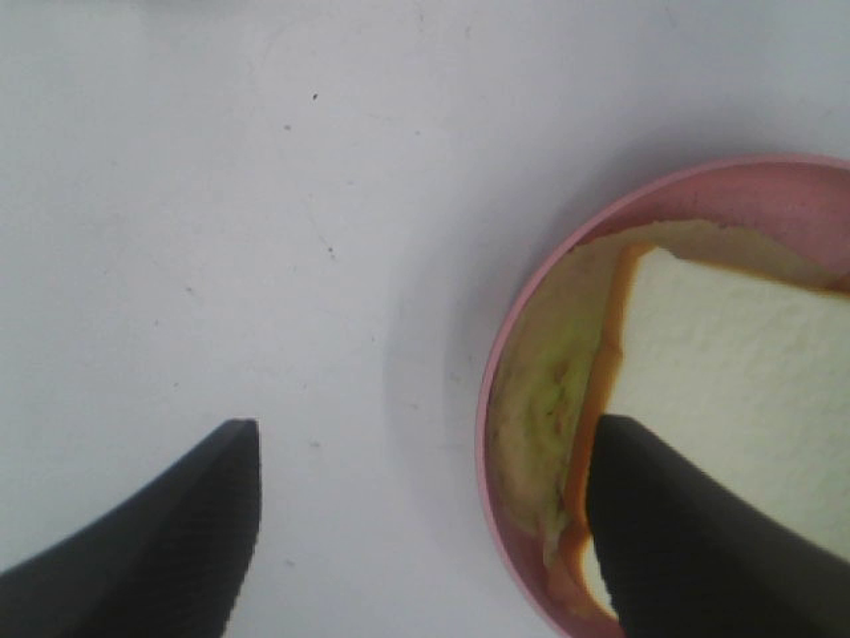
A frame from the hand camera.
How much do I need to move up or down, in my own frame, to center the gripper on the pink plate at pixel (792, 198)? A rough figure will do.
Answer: 0.02 m up
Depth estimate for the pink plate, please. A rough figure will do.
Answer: 0.24 m
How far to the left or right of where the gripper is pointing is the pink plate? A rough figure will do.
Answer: 0.13 m right
